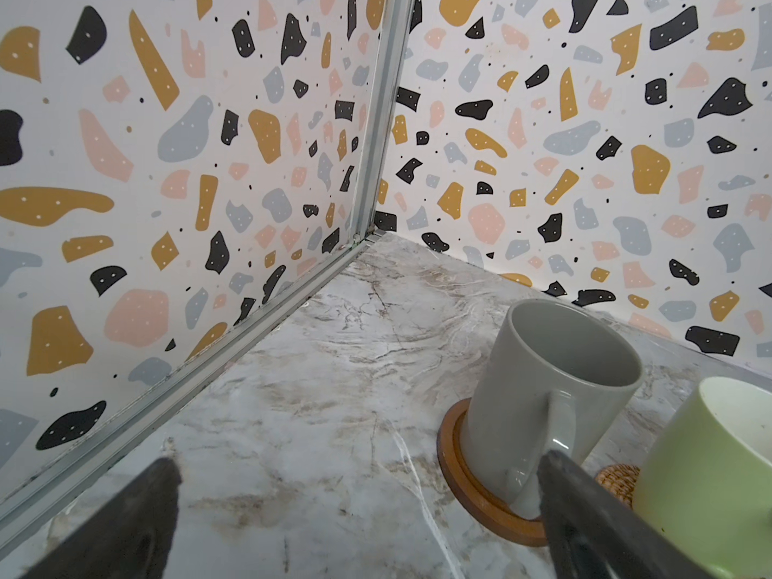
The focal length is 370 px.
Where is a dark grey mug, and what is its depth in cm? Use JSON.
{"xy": [563, 377], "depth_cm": 20.2}
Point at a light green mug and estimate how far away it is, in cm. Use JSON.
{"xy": [754, 489], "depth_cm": 19.4}
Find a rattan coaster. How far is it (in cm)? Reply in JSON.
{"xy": [617, 476], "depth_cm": 29.6}
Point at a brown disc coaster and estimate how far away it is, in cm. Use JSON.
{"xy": [483, 505], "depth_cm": 25.2}
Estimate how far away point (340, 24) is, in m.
0.433
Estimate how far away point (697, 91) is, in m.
0.423
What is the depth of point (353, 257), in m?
0.561
